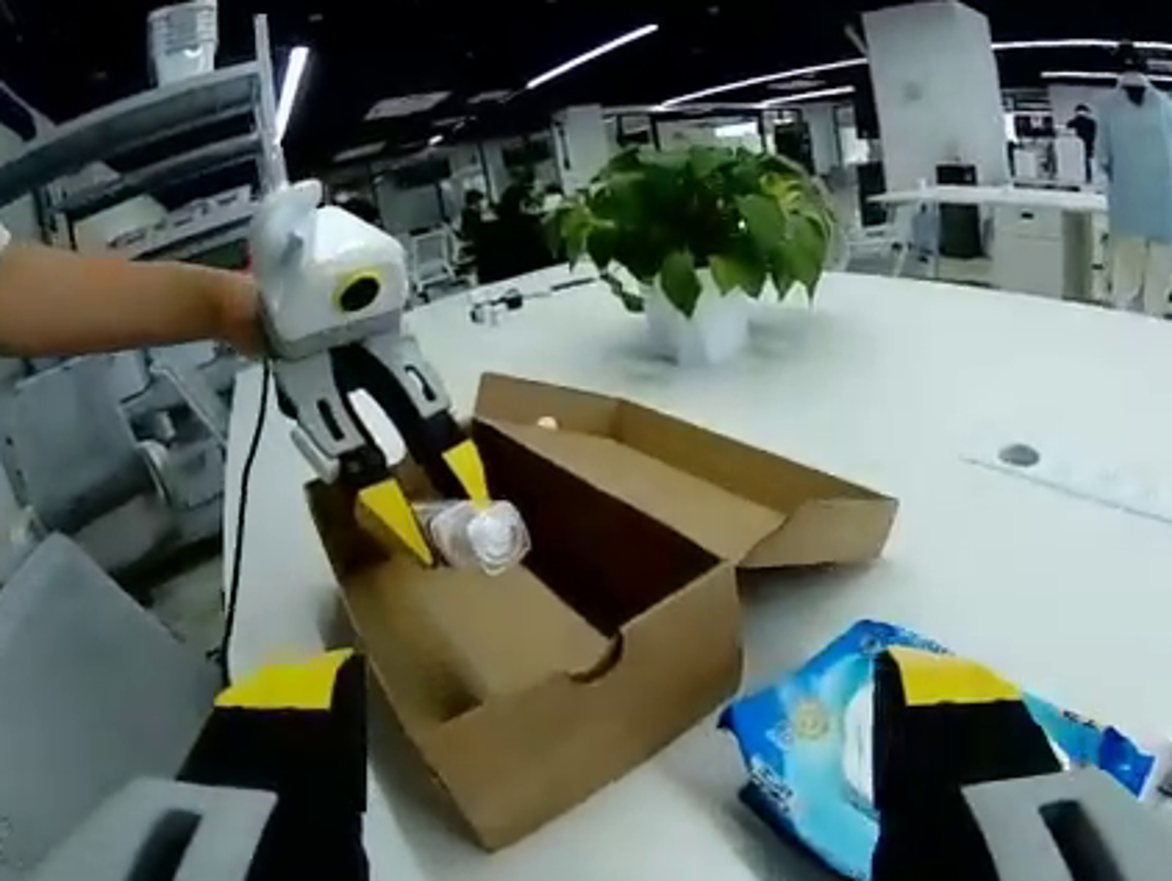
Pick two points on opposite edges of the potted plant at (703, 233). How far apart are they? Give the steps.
Real size: about 23.4 cm
Edges: (632, 151), (757, 296)
Apparent size = sqrt((757 - 632)^2 + (296 - 151)^2) = 191 px
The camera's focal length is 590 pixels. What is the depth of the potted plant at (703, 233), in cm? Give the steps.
Distance = focal length * real size / apparent size = 590 * 23.4 / 191 = 72.3 cm
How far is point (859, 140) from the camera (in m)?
5.158
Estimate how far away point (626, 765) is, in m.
0.239
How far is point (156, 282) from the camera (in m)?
0.278
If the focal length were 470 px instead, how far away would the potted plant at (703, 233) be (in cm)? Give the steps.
Distance = focal length * real size / apparent size = 470 * 23.4 / 191 = 57.6 cm
